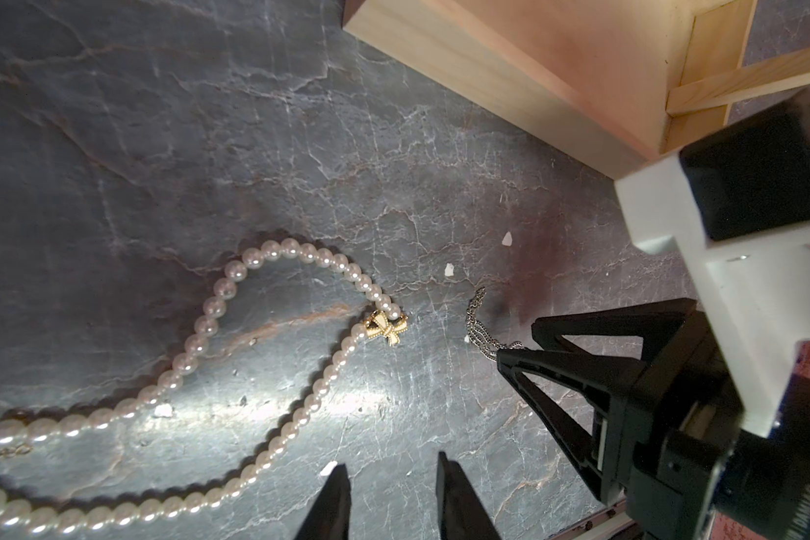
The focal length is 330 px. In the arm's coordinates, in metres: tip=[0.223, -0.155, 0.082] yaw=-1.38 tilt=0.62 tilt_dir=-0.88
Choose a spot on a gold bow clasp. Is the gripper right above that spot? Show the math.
Gold bow clasp: at (378, 325)
Spot straight below the gripper: (319, 386)
Error right in the picture ≈ 0.032 m
Error up in the picture ≈ 0.021 m
Picture right, in the arm's axes = (cos(yaw), sin(yaw)) = (cos(-1.38), sin(-1.38)) = (0.190, -0.982)
Picture up, in the arm's axes = (-sin(yaw), cos(yaw)) = (0.982, 0.190)
Move = error right × picture right + error up × picture up = 0.032 × (0.190, -0.982) + 0.021 × (0.982, 0.190) = (0.027, -0.027) m
Target = tip + move = (0.223, -0.155) + (0.027, -0.027) = (0.250, -0.182) m
Length of the move = √(0.027² + (-0.027)²) = 0.038 m
Lined up (within 0.02 m)? 0.038 ≥ 0.02, so no
